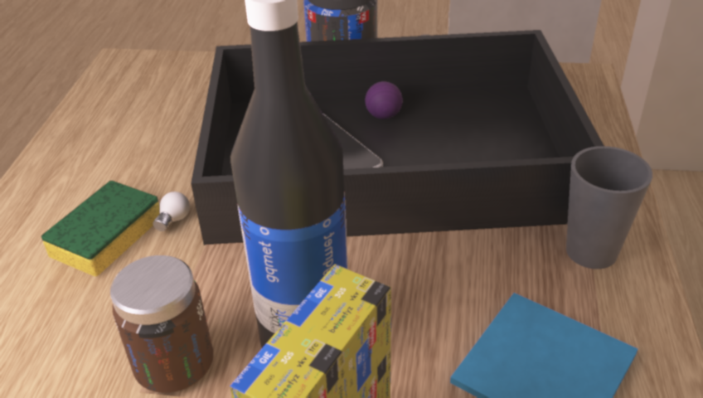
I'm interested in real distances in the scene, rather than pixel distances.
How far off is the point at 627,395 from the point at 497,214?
8.17 inches

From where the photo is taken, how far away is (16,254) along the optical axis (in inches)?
27.92

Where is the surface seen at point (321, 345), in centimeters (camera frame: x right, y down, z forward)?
(-1.7, 8.0, 40.7)

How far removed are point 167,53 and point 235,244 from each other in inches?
16.16

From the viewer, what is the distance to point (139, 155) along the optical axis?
830 mm

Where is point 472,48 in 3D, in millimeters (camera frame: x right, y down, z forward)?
(142, -177, 876)

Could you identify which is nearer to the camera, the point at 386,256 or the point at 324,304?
the point at 324,304

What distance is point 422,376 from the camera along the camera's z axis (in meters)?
0.59

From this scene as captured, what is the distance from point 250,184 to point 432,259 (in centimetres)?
25.6

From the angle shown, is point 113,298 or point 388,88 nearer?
point 113,298

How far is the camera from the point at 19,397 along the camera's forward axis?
1.909 feet

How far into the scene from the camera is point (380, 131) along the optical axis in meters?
0.85

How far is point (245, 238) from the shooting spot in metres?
0.53

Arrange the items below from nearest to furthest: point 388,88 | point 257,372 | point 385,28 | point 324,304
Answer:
1. point 257,372
2. point 324,304
3. point 388,88
4. point 385,28

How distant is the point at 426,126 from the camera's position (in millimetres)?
853

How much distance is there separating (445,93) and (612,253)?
1.071 ft

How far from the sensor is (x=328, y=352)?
0.40 metres
